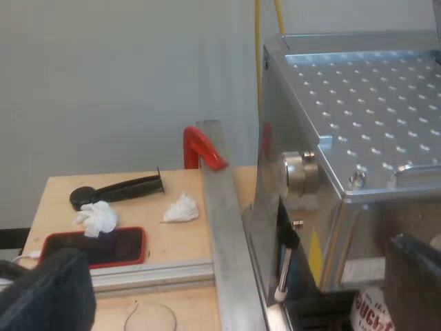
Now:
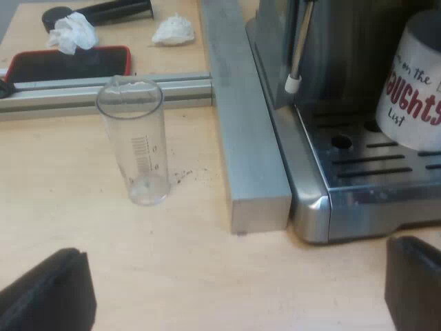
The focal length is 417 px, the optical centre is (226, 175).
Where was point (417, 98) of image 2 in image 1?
[379, 321]
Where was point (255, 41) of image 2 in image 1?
[250, 232]
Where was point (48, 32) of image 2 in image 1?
[75, 211]
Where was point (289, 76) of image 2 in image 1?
[278, 288]
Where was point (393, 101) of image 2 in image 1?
[362, 316]
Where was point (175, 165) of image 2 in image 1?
out of view
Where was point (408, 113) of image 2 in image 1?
[374, 328]
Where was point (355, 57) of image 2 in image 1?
hidden
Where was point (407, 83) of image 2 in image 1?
[370, 308]
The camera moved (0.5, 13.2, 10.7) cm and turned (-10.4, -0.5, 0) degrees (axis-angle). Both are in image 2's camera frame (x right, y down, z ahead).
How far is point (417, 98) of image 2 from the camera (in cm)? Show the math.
Match in image 1: (379, 321)
Lens distortion: small
Corrected for the turn = (379, 321) rotated by (10.4, 0.5, 0) degrees = (376, 241)
Disparity in y = 241 - 98 = 143 px
Pixels from centre = 241 - 175 = 66 px
Depth = (focal length * move down - pixels from centre * move ahead) / disparity = (417 * 13.2 - 66 * 10.7) / 143 = (5504.4 - 706.2) / 143 = 4798.2 / 143 = 33.6 cm
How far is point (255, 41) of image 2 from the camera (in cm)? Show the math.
Match in image 1: (250, 232)
Lens distortion: small
Corrected for the turn = (250, 232) rotated by (10.4, 0.5, 0) degrees = (253, 156)
Disparity in y = 156 - 41 = 115 px
Pixels from centre = 156 - 175 = -19 px
Depth = (focal length * move down - pixels from centre * move ahead) / disparity = (417 * 13.2 - (-19) * 10.7) / 115 = (5504.4 - (-203.3)) / 115 = 5707.7 / 115 = 49.6 cm
